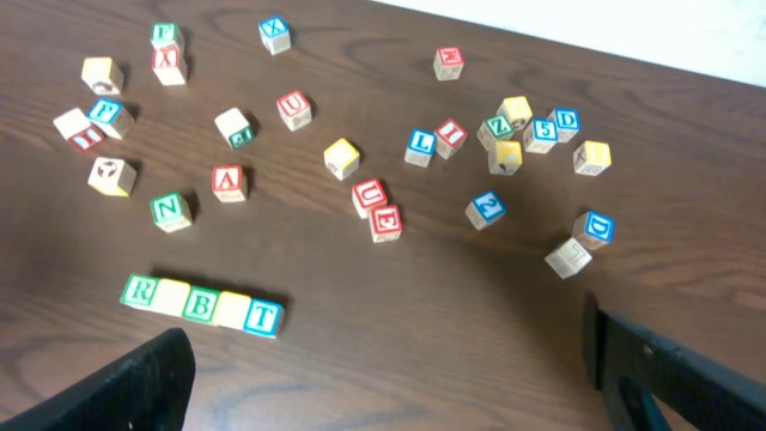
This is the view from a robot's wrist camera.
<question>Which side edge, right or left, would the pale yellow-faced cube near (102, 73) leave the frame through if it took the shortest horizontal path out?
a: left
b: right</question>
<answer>a: left</answer>
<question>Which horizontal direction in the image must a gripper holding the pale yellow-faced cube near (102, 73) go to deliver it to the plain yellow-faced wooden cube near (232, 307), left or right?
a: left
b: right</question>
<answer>b: right</answer>
